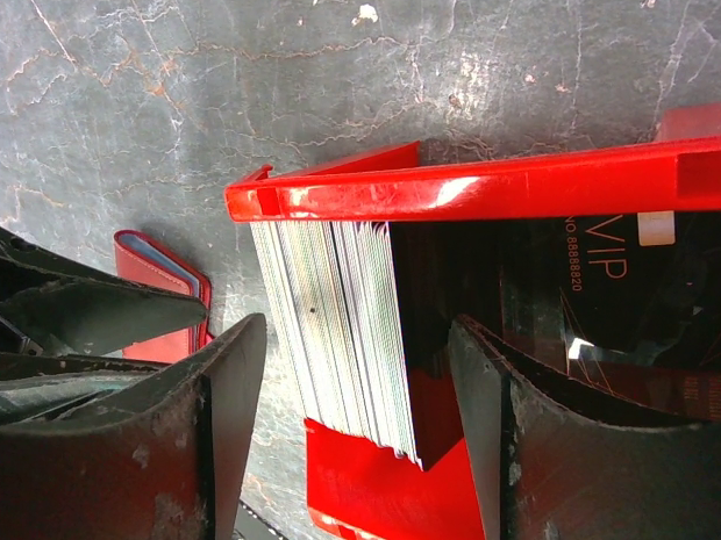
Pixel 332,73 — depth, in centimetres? 18.2 cm
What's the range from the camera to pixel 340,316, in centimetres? 14.7 cm
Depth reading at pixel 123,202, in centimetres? 30.0 cm
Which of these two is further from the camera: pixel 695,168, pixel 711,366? pixel 711,366
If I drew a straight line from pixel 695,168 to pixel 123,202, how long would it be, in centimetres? 31.3 cm
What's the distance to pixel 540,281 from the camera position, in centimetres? 15.5 cm
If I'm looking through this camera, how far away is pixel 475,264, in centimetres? 15.5 cm
